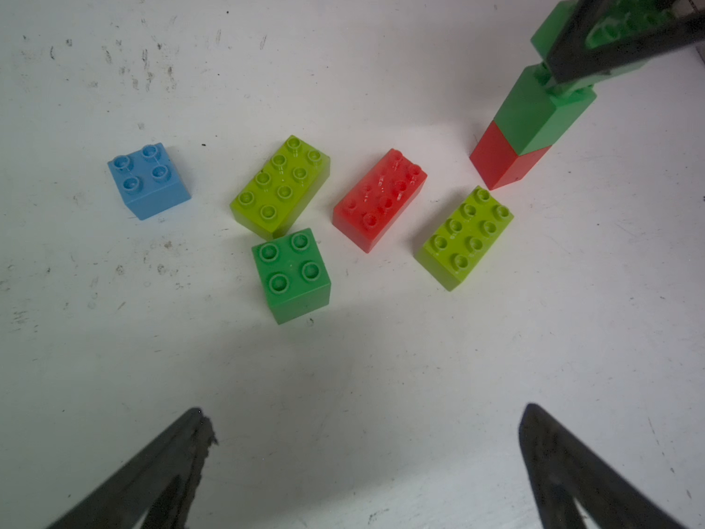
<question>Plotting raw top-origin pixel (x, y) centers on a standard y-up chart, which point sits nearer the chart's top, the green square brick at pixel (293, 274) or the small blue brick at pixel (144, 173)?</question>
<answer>the green square brick</answer>
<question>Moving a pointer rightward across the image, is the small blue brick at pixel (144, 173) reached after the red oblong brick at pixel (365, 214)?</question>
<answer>no</answer>
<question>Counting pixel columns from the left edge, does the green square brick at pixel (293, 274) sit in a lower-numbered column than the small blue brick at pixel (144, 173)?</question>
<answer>no</answer>
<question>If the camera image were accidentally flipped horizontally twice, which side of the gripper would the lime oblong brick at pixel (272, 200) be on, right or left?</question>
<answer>left</answer>
